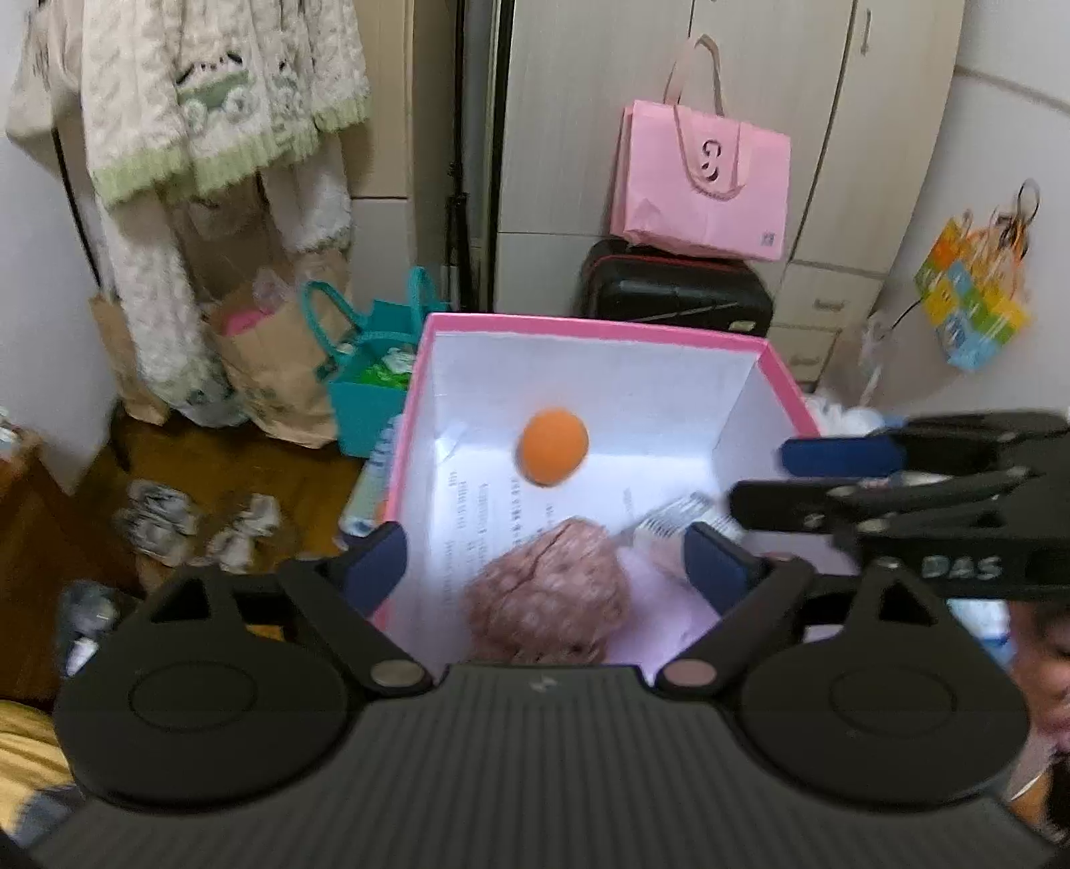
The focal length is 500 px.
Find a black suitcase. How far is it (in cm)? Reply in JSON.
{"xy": [636, 285], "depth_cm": 83.5}
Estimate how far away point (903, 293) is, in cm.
101.9
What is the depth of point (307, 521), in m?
1.003
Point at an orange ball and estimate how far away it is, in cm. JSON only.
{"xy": [552, 450], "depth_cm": 30.7}
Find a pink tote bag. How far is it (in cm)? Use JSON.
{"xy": [700, 182], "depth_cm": 78.5}
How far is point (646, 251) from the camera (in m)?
0.891
